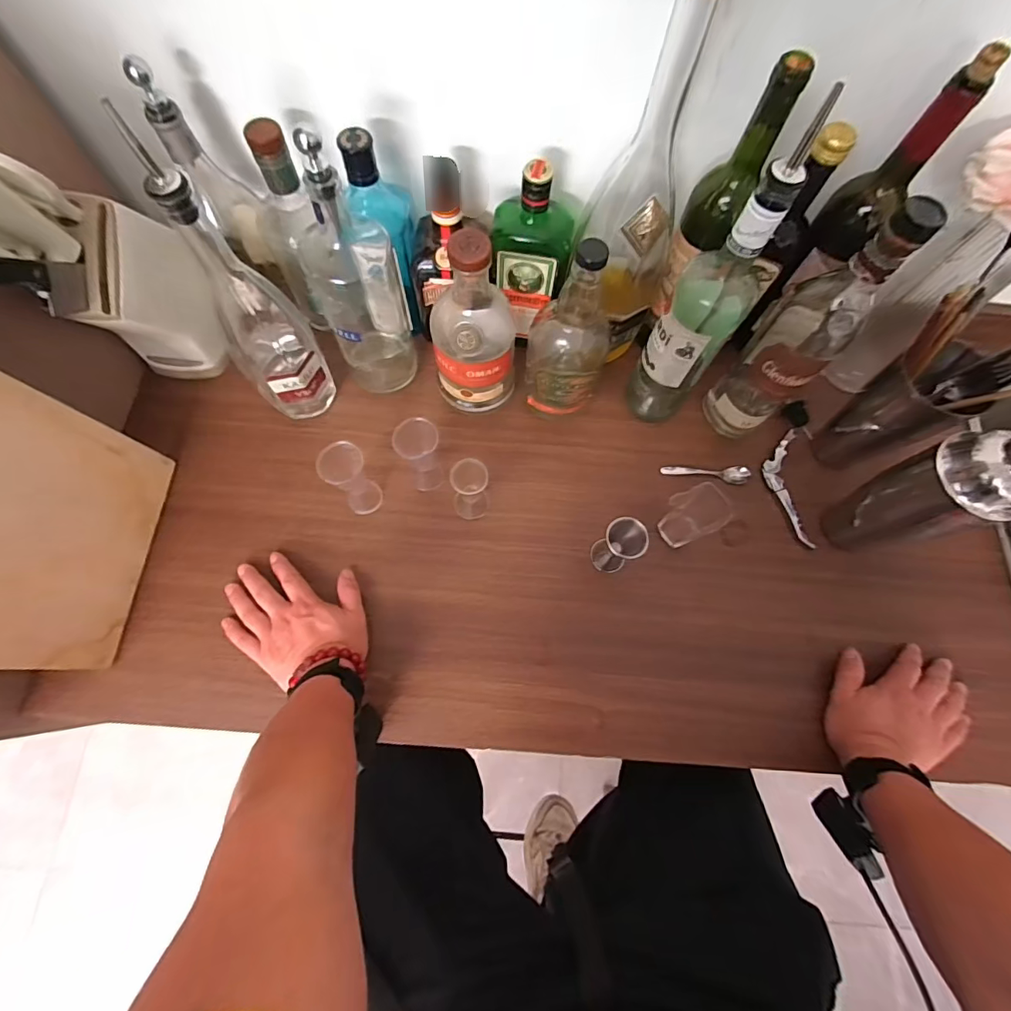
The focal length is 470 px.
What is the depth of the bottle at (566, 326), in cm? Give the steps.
Endpoints: (581, 239), (566, 414)
Physical size ≈ 19.1 cm
Apparent size = √((581 - 566)² + (414 - 239)²) = 176 px
Distance from the camera = focal length · physical size / apparent size = 470 · 19.1 / 176 = 51.0 cm
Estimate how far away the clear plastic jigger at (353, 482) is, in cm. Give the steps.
Endpoints: (324, 448), (381, 505)
Physical size ≈ 9.0 cm
Apparent size = √((381 - 324)² + (505 - 448)²) = 81 px
Distance from the camera = focal length · physical size / apparent size = 470 · 9.0 / 81 = 52.2 cm
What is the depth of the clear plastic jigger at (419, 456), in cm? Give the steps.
Endpoints: (416, 417), (420, 491)
Physical size ≈ 8.4 cm
Apparent size = √((420 - 416)² + (491 - 417)²) = 74 px
Distance from the camera = focal length · physical size / apparent size = 470 · 8.4 / 74 = 53.4 cm
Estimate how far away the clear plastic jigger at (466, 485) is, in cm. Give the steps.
Endpoints: (468, 458), (468, 520)
Physical size ≈ 7.0 cm
Apparent size = 520 - 458 = 62 px
Distance from the camera = focal length · physical size / apparent size = 470 · 7.0 / 62 = 53.1 cm
